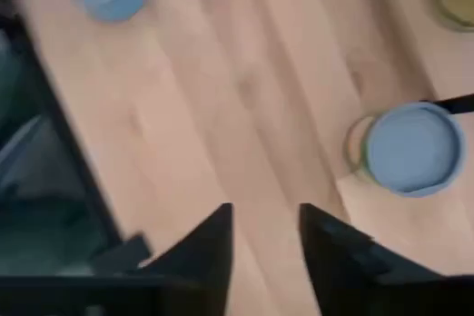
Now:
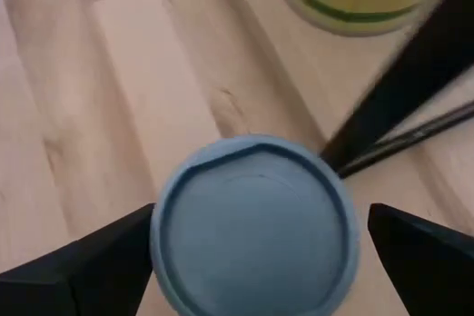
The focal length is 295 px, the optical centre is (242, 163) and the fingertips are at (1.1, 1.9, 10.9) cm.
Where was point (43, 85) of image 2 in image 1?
[227, 42]
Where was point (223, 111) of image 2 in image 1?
[356, 65]
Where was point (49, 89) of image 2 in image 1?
[234, 45]
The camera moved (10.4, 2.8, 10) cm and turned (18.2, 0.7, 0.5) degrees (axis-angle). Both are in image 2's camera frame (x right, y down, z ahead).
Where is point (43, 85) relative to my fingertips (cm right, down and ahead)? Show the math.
Match in image 1: (227, 42)
Lens distortion: small
With the camera's turn undone = (227, 42) rotated by (-18.2, -0.7, -0.5) degrees = (224, 142)
Parallax in x = 224 - 43 = 181 px
Pixels from centre = 224 - 242 = -18 px
Depth = (focal length * move right - pixels from centre * move ahead) / parallax = (295 * 10.4 - (-18) * 10) / 181 = (3068 - (-180)) / 181 = 3248 / 181 = 17.9 cm
Right of the camera ≈ -12.2 cm
Down from the camera ≈ -4.8 cm
From the fingertips = (right, down, depth) - fingertips = (-12.2, -4.8, 17.9) - (1.1, 1.9, 10.9) = (-13.3, -6.7, 7.0) cm
Between the fingers? no
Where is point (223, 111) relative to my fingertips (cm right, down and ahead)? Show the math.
Match in image 1: (356, 65)
Lens distortion: small
With the camera's turn undone = (356, 65) rotated by (-18.2, -0.7, -0.5) degrees = (346, 161)
Parallax in x = 346 - 223 = 123 px
Pixels from centre = 346 - 242 = 104 px
Depth = (focal length * move right - pixels from centre * move ahead) / parallax = (295 * 10.4 - 104 * 10) / 123 = (3068 - 1040) / 123 = 2028 / 123 = 16.5 cm
Right of the camera = (x - centre x) * depth / focal length = (223 - 242) * 16.5 / 295 = -1.1 cm
Down from the camera = (y - centre y) * depth / focal length = (111 - 163) * 16.5 / 295 = -2.9 cm
From the fingertips = (right, down, depth) - fingertips = (-1.1, -2.9, 16.5) - (1.1, 1.9, 10.9) = (-2.2, -4.8, 5.6) cm
Between the fingers? no
